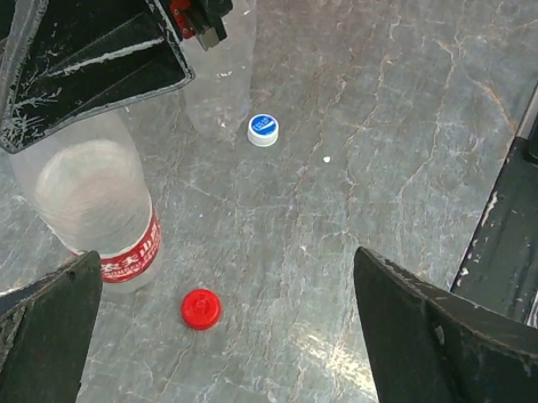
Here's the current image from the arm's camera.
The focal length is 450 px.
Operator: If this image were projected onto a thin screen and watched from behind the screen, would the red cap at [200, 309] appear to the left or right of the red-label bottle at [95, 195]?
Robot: left
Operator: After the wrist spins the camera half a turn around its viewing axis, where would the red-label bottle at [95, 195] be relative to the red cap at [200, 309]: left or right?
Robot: right
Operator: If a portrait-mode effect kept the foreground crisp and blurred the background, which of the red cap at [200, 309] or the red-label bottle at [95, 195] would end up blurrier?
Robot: the red cap
